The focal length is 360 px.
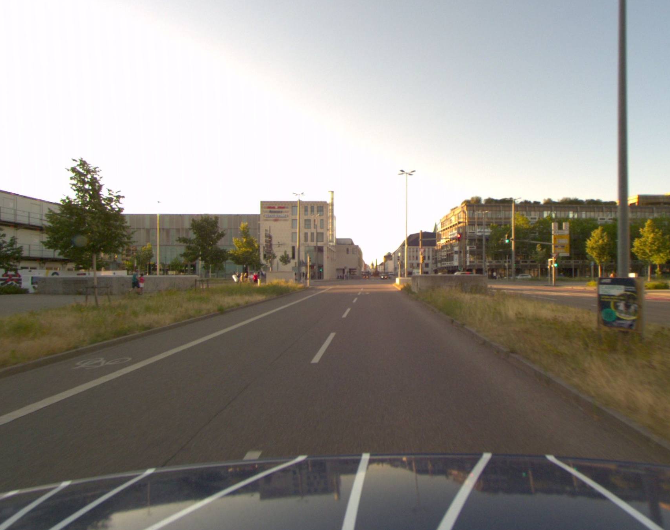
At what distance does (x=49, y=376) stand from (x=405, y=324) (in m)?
8.18

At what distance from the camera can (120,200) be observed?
15769 millimetres

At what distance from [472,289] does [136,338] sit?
14556 millimetres

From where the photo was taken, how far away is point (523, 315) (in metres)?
9.37

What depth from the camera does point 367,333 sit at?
937 cm

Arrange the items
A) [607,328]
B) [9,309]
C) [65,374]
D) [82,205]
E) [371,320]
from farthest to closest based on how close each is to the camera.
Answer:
1. [9,309]
2. [82,205]
3. [371,320]
4. [65,374]
5. [607,328]

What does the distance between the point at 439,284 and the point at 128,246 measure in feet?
48.1

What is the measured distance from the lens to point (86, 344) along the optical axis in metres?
8.68

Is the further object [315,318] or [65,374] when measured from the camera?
[315,318]

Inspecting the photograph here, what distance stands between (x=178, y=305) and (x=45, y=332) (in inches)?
189

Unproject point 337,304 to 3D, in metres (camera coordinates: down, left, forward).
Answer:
(1.98, -0.25, 17.71)

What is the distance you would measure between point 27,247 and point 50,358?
116 feet

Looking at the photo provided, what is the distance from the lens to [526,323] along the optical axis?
8.89 metres

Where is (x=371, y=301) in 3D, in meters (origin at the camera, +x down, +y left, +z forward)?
(1.94, -2.07, 18.74)

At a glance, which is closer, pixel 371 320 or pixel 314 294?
pixel 371 320

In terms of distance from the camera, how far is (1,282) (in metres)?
30.8

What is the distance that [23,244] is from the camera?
34.7m

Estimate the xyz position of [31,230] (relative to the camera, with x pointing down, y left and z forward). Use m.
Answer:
(-3.05, 27.27, 35.49)

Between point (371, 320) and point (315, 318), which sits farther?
point (315, 318)

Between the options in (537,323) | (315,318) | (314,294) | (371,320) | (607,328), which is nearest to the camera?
(607,328)

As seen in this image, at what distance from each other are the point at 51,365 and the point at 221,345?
3.02m

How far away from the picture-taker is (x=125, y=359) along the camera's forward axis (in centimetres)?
774

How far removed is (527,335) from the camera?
24.3 feet
